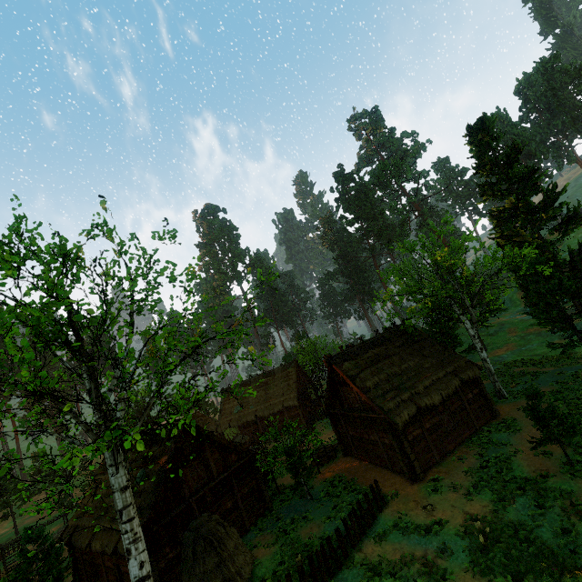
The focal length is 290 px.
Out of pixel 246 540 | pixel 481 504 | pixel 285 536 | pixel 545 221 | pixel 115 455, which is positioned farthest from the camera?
pixel 545 221

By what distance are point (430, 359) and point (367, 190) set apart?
174ft

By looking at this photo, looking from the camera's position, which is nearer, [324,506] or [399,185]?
[324,506]

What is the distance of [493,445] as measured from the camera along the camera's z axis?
16781mm

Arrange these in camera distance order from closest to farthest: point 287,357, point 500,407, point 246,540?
point 246,540
point 500,407
point 287,357

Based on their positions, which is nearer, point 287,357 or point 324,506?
point 324,506

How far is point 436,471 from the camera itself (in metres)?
16.6

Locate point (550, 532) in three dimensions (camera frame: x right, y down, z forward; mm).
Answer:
(9256, 8608, 10375)

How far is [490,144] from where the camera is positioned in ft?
93.0

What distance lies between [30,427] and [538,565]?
3173 inches

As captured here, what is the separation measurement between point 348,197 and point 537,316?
5146cm

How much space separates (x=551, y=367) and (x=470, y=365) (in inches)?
416

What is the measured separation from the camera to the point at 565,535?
1007 centimetres

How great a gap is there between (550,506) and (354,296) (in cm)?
5896

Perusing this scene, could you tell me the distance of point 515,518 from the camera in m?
11.4

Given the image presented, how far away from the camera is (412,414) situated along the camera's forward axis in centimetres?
1736

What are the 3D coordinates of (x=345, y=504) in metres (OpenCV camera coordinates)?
(3.16, 12.43, 16.97)

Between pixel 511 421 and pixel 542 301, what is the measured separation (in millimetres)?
8983

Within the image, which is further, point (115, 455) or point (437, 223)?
point (437, 223)

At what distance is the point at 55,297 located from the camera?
659 centimetres

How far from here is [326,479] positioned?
20.9 metres

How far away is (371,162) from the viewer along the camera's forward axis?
7150cm

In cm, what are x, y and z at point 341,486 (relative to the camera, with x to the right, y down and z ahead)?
(331, 1285, 1908)
